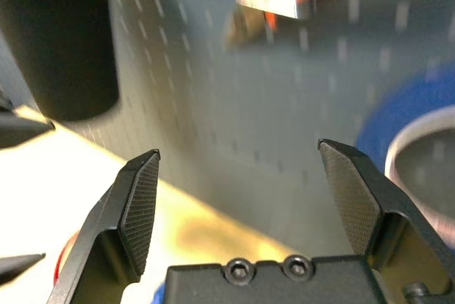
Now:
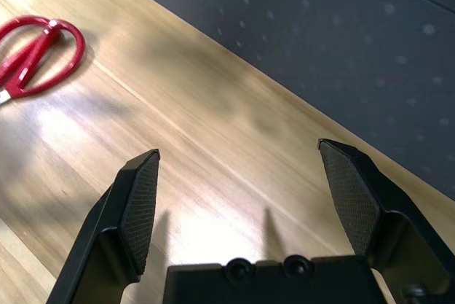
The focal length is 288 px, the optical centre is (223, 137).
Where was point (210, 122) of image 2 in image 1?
hidden
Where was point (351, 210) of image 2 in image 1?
on the gripper
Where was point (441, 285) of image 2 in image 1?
on the gripper
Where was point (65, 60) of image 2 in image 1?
hidden
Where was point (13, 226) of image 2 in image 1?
out of view
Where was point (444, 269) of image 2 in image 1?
on the gripper
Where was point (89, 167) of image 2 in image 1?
out of view
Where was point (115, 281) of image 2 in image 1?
on the gripper
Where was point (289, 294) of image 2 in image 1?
on the gripper
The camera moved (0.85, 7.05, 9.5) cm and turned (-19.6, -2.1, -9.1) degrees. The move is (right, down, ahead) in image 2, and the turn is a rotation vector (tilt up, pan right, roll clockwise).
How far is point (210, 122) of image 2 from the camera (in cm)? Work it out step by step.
Match in image 1: hidden, so can't triangulate
Estimated depth ~ 24.8 cm
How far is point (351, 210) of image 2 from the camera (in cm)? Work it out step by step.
Match in image 1: it moves with the camera, so can't triangulate
Estimated depth ~ 9.7 cm
